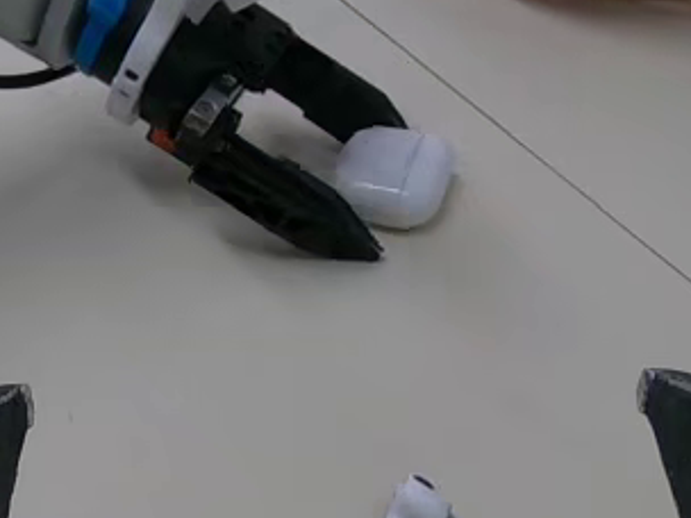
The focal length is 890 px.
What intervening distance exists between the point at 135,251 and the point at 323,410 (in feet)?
0.34

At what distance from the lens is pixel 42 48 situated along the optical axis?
34.4cm

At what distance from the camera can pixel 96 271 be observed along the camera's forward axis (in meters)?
0.32

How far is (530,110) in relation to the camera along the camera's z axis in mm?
420

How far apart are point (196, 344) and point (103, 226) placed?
76mm

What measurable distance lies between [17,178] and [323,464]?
19.3 cm

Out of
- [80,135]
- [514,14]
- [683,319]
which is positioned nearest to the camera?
[683,319]

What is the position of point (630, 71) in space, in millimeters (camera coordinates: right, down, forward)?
(137, -90, 448)

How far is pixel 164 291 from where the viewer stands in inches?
12.41

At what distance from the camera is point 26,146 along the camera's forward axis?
15.01 inches

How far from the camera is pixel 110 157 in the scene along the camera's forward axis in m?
0.38

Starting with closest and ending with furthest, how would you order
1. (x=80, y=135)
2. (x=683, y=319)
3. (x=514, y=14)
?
(x=683, y=319) → (x=80, y=135) → (x=514, y=14)

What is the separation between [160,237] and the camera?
1.113 feet

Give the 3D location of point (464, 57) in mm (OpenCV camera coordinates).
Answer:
(58, -101, 460)

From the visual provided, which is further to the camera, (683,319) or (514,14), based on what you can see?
(514,14)

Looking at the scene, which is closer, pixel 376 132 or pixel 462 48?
pixel 376 132

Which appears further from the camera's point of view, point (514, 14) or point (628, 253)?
point (514, 14)

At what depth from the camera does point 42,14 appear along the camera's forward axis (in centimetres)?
33.6

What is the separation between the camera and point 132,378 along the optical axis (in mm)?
282

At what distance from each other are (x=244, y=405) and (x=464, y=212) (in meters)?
0.13

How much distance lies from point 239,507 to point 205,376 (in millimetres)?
54

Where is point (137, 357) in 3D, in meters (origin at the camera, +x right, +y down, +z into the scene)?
(-0.070, 0.033, 0.290)

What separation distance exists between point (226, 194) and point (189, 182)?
0.125 feet
